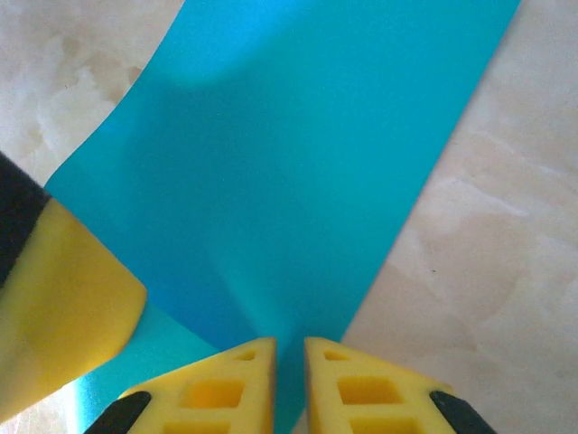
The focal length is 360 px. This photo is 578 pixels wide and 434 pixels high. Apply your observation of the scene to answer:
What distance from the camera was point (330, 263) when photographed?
0.316 ft

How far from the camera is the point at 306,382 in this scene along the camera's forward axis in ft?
0.299

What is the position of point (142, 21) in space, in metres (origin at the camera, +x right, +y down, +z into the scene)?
(-0.053, -0.072, 0.127)

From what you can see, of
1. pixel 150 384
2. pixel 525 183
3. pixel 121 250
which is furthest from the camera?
pixel 121 250

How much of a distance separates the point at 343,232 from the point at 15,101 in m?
0.139

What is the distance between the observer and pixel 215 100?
0.370 ft

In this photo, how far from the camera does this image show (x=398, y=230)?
0.094 metres

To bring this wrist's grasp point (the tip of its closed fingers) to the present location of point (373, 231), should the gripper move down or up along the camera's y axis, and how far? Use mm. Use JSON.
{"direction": "up", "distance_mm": 33}

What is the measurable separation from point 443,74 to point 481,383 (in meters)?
0.080

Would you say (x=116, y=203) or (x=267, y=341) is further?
(x=116, y=203)

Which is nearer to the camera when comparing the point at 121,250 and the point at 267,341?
the point at 267,341

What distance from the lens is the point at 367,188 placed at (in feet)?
0.318

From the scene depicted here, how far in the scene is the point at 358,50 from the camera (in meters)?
0.103

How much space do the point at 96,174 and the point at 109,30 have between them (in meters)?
0.056

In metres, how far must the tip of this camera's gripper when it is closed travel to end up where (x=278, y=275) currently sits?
0.021

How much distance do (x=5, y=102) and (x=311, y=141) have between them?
127mm

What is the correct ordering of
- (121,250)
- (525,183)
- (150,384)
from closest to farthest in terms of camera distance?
(150,384) → (525,183) → (121,250)

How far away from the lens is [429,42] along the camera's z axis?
0.098 metres

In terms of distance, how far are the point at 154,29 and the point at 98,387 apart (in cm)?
12.2

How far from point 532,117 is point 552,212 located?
0.024 metres

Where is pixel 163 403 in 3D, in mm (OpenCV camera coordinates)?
(-22, 31, 61)

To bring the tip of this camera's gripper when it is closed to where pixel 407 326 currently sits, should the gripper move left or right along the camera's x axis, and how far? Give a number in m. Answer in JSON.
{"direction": "right", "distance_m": 0.030}

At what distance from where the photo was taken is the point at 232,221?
0.105 meters

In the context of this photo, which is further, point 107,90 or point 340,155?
point 107,90

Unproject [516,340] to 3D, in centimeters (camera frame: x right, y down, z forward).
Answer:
(5.4, 2.8, 8.4)

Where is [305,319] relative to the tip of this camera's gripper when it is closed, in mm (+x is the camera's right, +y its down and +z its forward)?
(4, -9, 2)

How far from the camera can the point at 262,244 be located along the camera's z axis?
0.101 m
